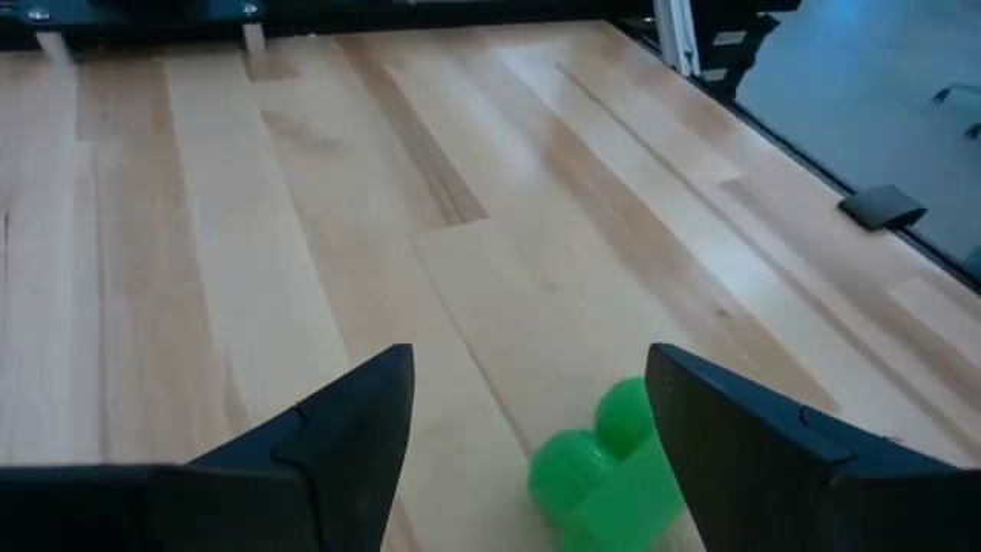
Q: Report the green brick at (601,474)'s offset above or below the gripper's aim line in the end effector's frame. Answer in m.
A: down 0.048
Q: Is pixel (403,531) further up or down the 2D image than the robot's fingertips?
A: down
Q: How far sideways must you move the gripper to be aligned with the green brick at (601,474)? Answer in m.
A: right 0.021
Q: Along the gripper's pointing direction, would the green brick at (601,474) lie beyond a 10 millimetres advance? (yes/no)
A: yes
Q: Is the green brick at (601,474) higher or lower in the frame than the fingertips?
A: lower
